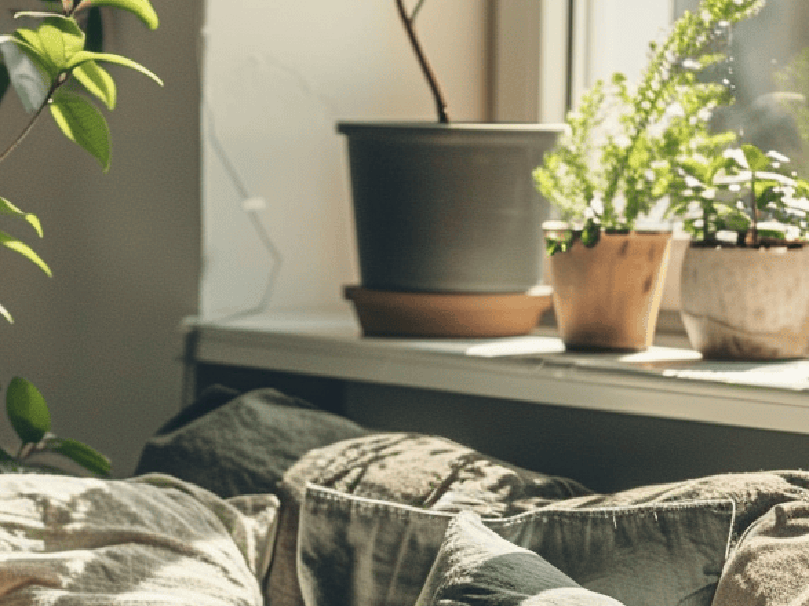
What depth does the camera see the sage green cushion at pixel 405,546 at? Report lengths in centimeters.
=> 263.9
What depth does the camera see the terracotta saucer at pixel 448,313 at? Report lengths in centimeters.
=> 310.9
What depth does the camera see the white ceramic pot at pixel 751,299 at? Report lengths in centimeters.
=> 282.6
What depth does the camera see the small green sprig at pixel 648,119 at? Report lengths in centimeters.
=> 290.7
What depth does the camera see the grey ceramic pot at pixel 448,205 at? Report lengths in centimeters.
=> 308.7
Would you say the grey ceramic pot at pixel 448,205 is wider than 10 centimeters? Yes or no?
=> Yes
